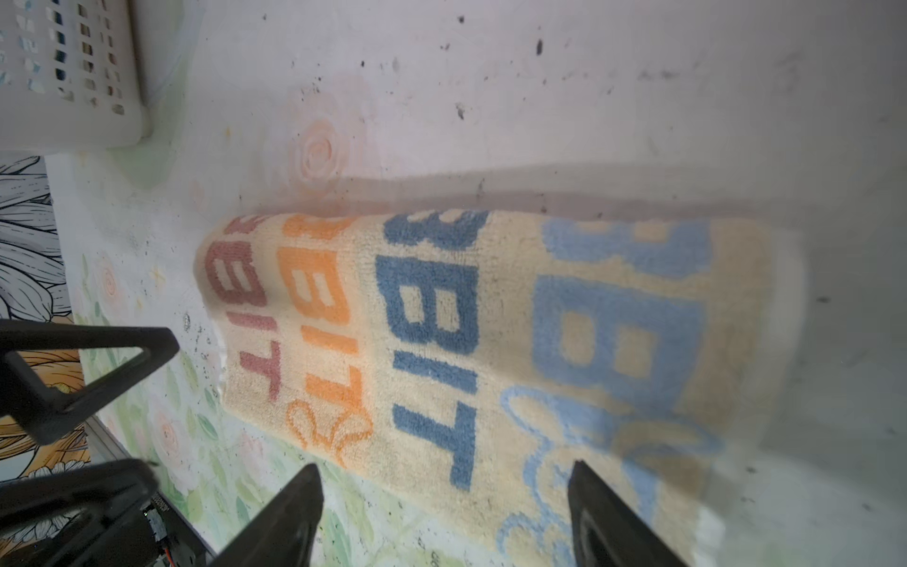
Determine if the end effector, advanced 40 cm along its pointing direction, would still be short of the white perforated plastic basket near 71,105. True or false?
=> false
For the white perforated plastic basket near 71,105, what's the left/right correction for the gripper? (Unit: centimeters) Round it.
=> Probably 25 cm left.
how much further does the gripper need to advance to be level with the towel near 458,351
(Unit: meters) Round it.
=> It's 0.04 m.
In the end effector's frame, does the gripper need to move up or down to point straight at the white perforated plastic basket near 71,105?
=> Move up.
